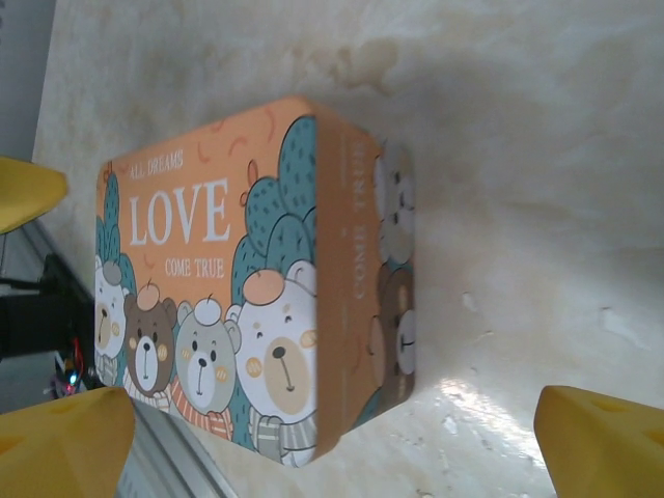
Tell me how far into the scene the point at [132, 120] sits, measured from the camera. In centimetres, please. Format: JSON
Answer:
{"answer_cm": 37.0}
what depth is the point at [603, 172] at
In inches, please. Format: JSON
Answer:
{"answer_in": 5.6}
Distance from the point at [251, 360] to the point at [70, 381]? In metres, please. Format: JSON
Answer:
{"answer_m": 0.401}
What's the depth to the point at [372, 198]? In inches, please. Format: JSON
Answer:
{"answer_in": 6.4}
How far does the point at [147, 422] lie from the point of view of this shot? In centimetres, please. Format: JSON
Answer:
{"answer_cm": 34.8}
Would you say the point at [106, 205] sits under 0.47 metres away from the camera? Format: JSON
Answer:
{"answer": true}
